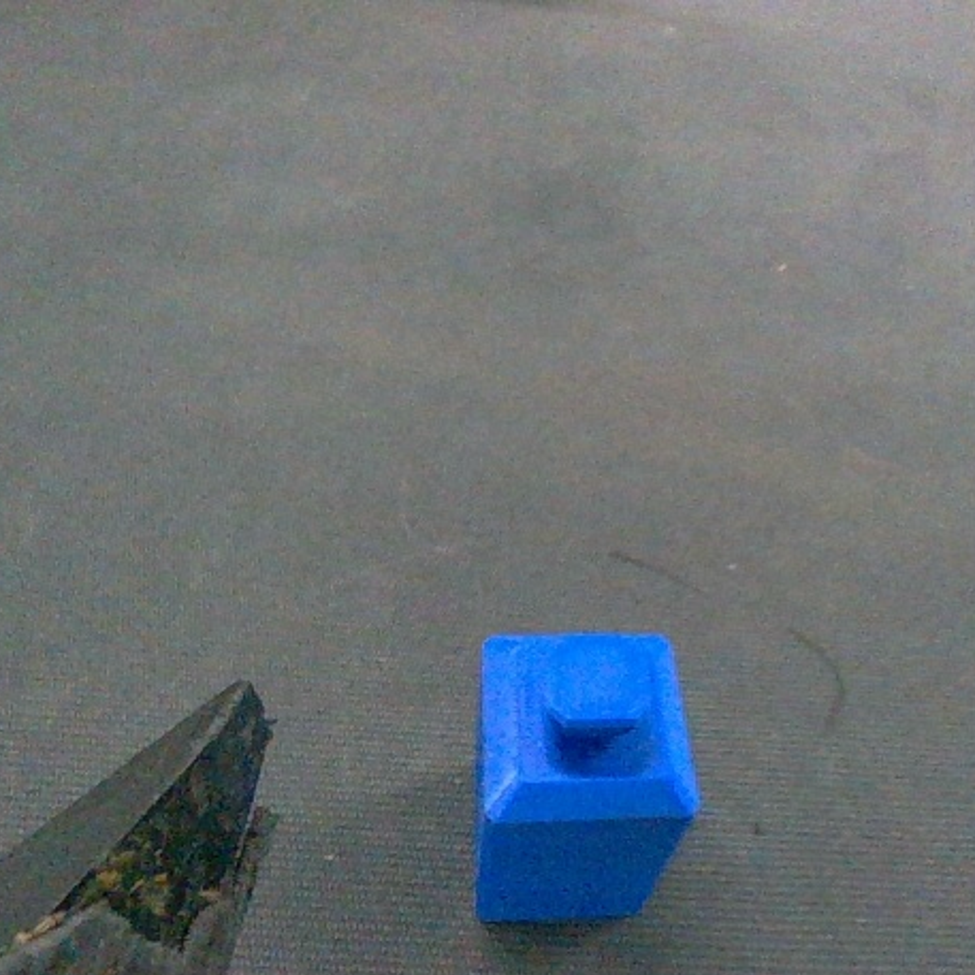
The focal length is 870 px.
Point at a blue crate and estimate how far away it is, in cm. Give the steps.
Pixel: (589, 801)
Opposite edges: (478, 777), (694, 777)
Size in pixels = 694 - 478 = 216 px
Physical size: about 4.5 cm
Distance from the camera = focal length * physical size / size in pixels = 870 * 4.5 / 216 = 18.1 cm
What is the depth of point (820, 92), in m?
0.704
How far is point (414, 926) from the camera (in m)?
0.221
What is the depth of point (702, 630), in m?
0.296
